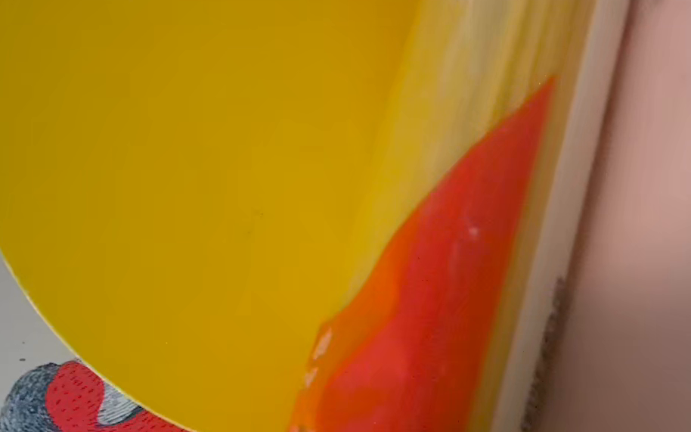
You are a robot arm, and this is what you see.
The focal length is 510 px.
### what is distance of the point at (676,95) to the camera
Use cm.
6.8 cm

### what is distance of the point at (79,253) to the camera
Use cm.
15.3 cm

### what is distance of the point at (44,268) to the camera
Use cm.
15.0 cm

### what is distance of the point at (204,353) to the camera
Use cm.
15.2 cm

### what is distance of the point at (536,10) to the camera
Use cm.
7.5 cm

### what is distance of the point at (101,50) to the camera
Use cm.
17.2 cm

